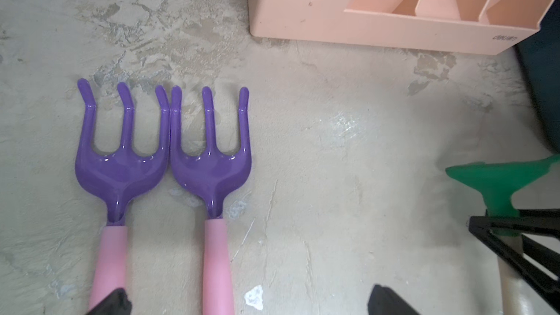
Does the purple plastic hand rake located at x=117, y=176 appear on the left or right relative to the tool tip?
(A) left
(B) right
(A)
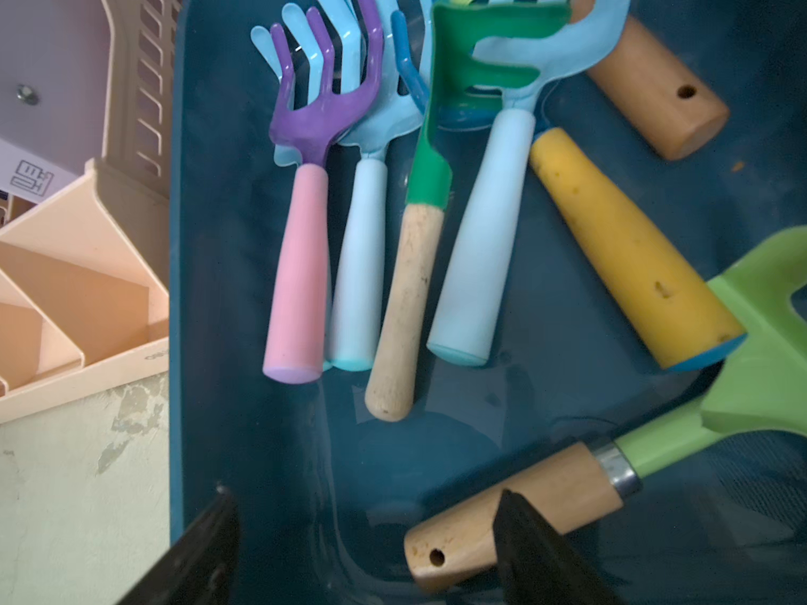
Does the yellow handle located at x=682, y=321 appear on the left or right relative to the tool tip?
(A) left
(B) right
(B)
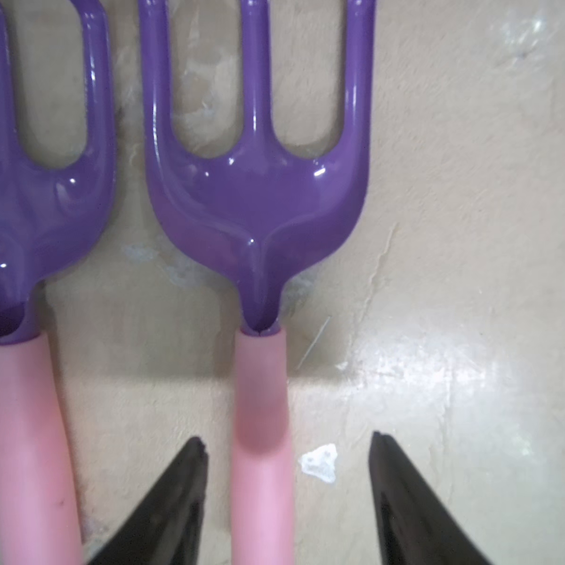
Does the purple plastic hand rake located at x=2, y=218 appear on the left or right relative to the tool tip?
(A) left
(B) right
(A)
